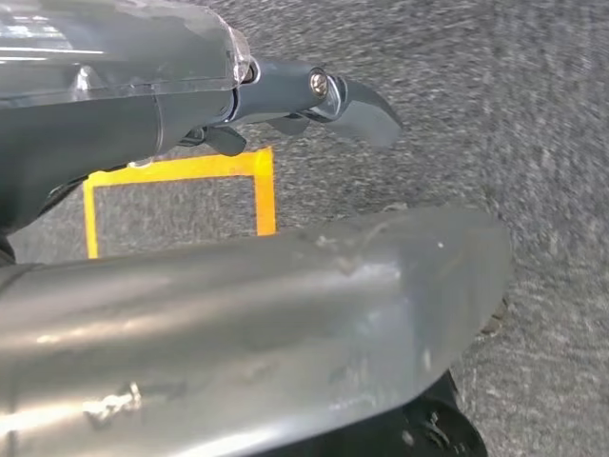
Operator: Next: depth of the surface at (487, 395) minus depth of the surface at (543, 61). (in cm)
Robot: around 5.8 cm
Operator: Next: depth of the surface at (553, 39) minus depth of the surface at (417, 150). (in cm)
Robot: around -6.2 cm
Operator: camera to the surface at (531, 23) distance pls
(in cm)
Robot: around 28.7 cm
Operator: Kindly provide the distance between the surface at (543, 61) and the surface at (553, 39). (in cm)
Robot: around 1.4 cm
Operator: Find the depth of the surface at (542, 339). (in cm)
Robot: around 31.6 cm
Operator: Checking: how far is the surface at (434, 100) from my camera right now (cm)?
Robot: around 33.0 cm
